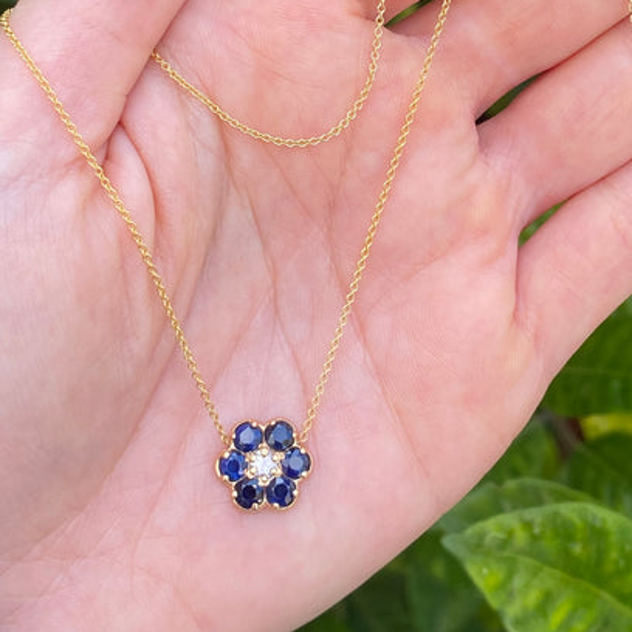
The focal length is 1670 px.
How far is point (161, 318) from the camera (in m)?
0.274
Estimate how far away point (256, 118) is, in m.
0.284
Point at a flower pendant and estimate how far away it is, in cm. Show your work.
Pixel: (264, 465)
Endpoints: (250, 508), (279, 419)
Size in pixels = √((279 - 250)² + (508 - 419)²) = 94 px
Physical size ≈ 1.6 cm
Depth = focal length × physical size / size in pixels = 1670 × 1.6 / 94 = 28.4 cm
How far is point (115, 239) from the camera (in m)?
0.266
